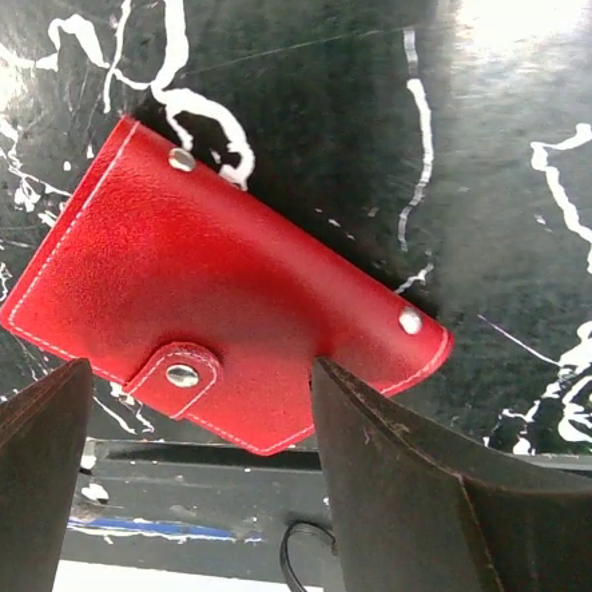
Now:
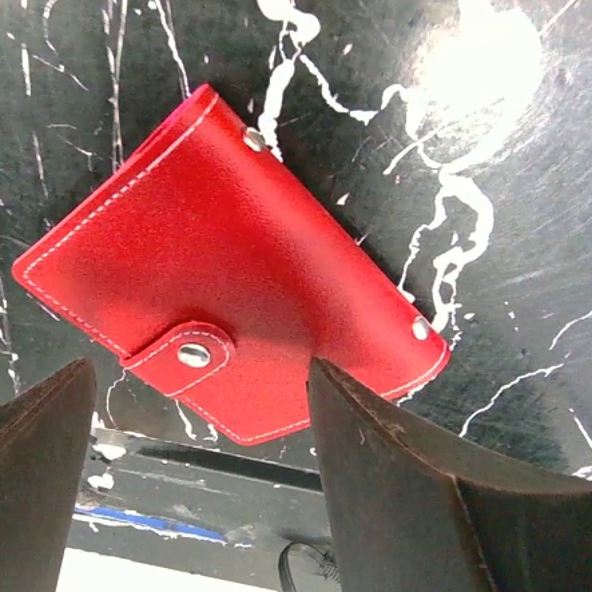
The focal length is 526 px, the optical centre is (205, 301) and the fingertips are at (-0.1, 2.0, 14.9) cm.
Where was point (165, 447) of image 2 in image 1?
[132, 448]
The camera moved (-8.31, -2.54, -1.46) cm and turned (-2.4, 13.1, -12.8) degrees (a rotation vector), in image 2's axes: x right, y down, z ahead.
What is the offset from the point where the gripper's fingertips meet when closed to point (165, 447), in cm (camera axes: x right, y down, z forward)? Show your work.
In image 1: (132, 448)
Lens distortion: small
Without the rotation = (132, 448) rotated by (2.4, -13.1, 12.8) degrees = (-26, 399)
Disparity in x = -26 - 165 = -191 px
Pixels from centre = -26 - 205 = -231 px
Depth = (focal length * move right - pixels from centre * move ahead) / disparity = (526 * (-8.31) - (-231) * (-1.46)) / (-191) = (-4371.06 - 337.26) / (-191) = -4708.32 / (-191) = 24.7 cm
Right of the camera = (x - centre x) * depth / focal length = (165 - 205) * 24.7 / 526 = -1.9 cm
Down from the camera = (y - centre y) * depth / focal length = (447 - 301) * 24.7 / 526 = 6.9 cm
From the fingertips = (right, down, depth) - fingertips = (-1.9, 6.9, 24.7) - (-0.1, 2.0, 14.9) = (-1.8, 4.9, 9.8) cm
Would closing now pinch that exact spot? no
